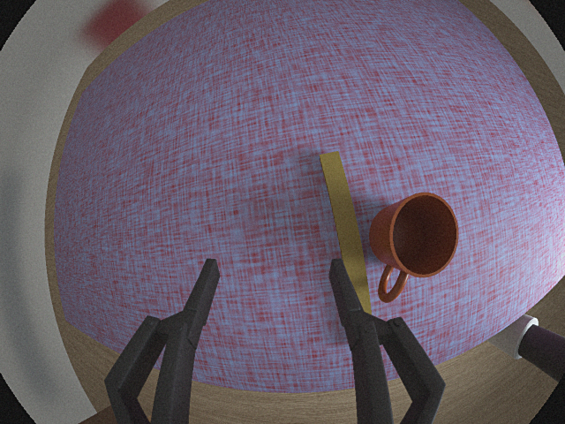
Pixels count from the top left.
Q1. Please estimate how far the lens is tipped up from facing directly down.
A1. 13°

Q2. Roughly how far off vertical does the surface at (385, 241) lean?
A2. 0°

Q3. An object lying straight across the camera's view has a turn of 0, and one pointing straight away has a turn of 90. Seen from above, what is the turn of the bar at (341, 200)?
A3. 79°

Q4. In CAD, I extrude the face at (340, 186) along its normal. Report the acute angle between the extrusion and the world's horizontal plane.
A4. 90°

